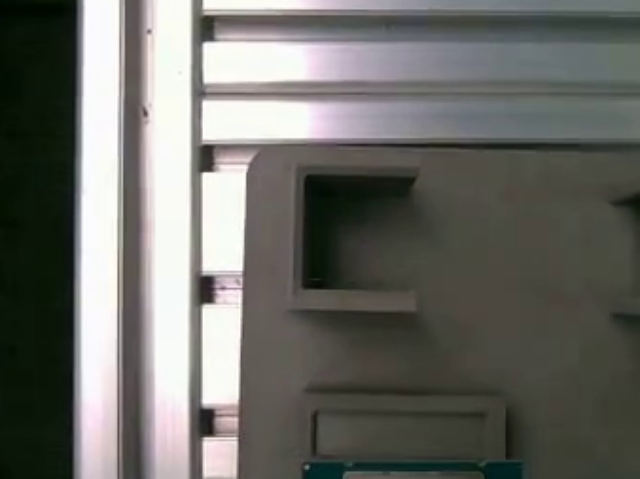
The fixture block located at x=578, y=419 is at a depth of 21.6 cm.
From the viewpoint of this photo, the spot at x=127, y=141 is 23.4 cm away.
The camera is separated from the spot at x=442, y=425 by 20.7 cm.
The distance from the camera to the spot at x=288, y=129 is 23.3 cm.
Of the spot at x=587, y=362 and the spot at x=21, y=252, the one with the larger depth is the spot at x=21, y=252.
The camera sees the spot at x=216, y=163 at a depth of 23.6 cm.
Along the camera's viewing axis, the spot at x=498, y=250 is 22.1 cm out.
